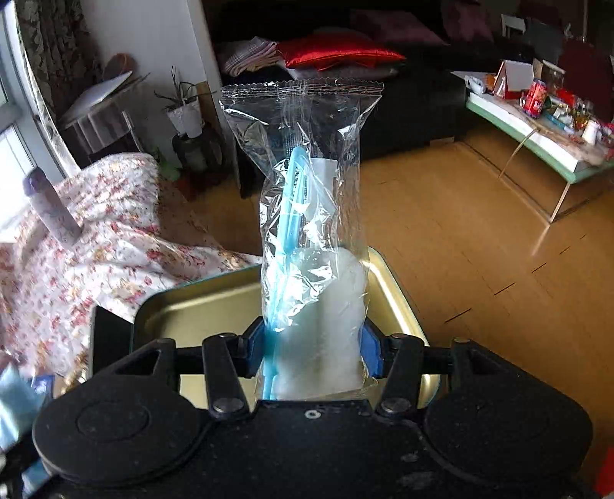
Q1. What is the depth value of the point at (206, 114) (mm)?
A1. The point at (206, 114) sits about 1008mm away.

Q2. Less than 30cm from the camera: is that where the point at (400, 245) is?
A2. no

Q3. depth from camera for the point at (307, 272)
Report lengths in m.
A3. Looks like 0.121m.

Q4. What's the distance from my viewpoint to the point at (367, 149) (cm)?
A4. 104.8cm.

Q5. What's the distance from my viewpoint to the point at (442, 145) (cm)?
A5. Its depth is about 115.7cm.

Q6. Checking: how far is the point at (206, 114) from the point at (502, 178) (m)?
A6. Best guess: 1.238m.

